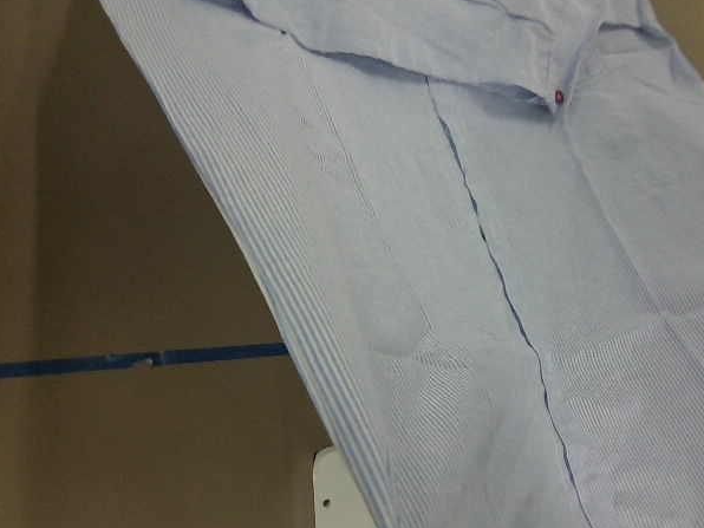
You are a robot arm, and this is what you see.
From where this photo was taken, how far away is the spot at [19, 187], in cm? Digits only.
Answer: 36.3
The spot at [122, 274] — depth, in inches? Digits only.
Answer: 15.0
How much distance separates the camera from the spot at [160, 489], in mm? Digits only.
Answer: 361
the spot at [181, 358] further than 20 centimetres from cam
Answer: Yes
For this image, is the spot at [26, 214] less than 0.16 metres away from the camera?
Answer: No
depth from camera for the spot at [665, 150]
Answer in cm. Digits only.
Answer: 49.6
